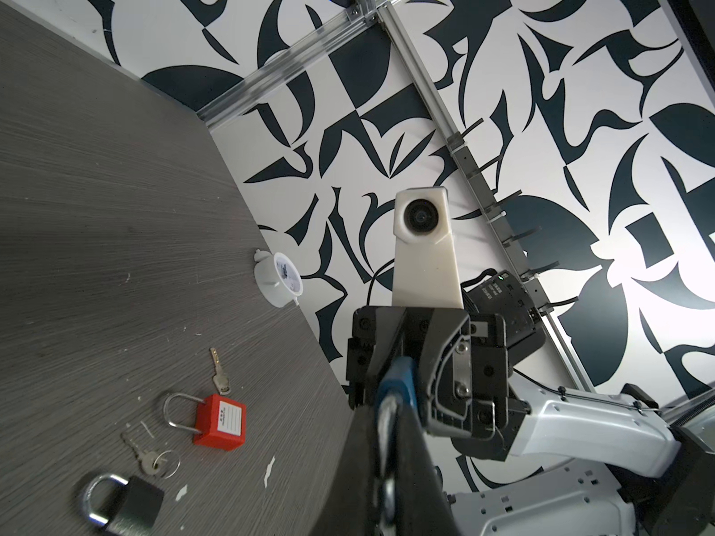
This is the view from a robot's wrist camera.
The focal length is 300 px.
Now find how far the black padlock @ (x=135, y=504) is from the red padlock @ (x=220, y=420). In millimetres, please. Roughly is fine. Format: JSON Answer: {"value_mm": 86}
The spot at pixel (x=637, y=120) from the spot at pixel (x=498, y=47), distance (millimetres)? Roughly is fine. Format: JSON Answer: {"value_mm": 320}
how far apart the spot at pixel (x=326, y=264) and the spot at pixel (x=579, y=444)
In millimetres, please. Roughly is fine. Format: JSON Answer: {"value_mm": 528}
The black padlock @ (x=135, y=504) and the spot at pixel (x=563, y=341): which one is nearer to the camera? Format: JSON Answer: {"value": "black padlock @ (x=135, y=504)"}
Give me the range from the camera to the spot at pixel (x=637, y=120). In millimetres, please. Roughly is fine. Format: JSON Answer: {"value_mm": 559}
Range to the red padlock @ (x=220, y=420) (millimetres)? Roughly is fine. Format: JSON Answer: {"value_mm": 309}
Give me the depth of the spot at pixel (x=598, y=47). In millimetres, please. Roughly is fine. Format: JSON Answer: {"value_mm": 561}
